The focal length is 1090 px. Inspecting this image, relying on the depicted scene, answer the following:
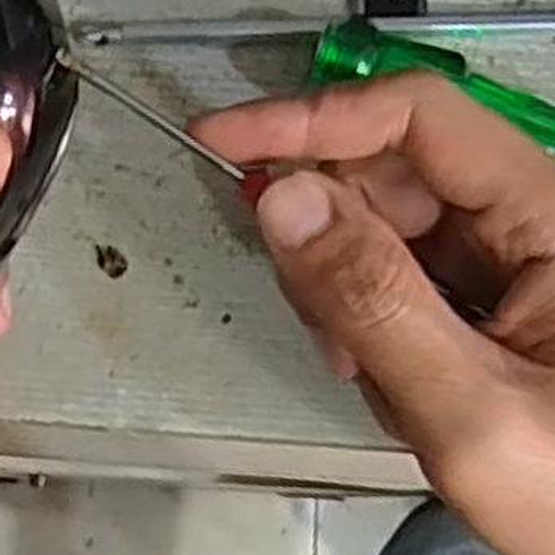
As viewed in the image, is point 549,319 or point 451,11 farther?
point 451,11

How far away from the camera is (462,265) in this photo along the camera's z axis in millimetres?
267

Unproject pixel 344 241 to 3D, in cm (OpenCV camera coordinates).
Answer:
(1.4, -0.8, 23.5)

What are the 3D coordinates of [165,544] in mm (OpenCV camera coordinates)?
(-120, 285, 1165)

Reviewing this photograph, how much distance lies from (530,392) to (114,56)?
0.153 m

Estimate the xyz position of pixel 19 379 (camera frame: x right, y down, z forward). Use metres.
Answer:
(-0.070, 0.028, 0.291)

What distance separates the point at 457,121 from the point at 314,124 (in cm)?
3.0

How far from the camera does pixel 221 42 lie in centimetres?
31.6

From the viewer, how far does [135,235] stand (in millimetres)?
303

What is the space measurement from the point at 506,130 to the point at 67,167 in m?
0.127

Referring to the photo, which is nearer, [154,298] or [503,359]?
[503,359]

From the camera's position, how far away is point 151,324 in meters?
0.299

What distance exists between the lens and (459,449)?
230mm

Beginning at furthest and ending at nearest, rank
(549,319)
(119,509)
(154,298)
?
1. (119,509)
2. (154,298)
3. (549,319)

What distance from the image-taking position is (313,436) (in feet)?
0.970

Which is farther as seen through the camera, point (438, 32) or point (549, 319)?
point (438, 32)

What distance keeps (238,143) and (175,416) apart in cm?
8.7

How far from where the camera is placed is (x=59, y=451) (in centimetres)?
55.6

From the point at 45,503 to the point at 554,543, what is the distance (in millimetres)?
983

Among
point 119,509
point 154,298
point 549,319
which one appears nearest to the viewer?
point 549,319

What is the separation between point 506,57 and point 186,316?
12.1 cm

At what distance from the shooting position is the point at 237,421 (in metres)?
0.296

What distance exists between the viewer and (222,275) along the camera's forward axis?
0.996 ft
